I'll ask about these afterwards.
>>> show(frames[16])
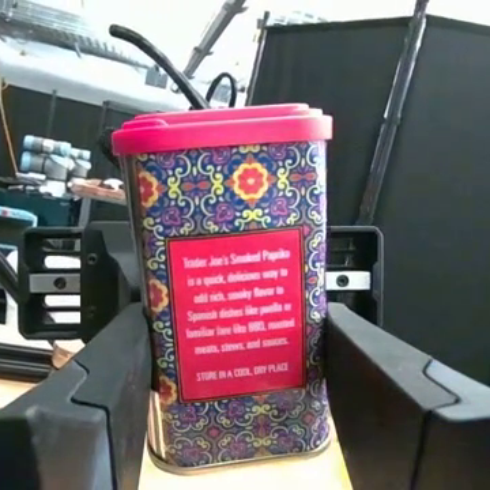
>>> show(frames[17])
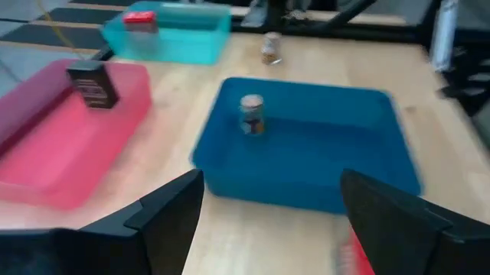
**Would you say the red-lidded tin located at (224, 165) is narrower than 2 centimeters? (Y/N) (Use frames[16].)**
N

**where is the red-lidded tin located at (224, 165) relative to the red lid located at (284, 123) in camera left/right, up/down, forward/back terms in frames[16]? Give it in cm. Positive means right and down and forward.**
[-1.2, +0.8, +0.1]

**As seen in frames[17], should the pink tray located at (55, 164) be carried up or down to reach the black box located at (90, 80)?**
up

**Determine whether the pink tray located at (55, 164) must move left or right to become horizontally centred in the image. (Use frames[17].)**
right

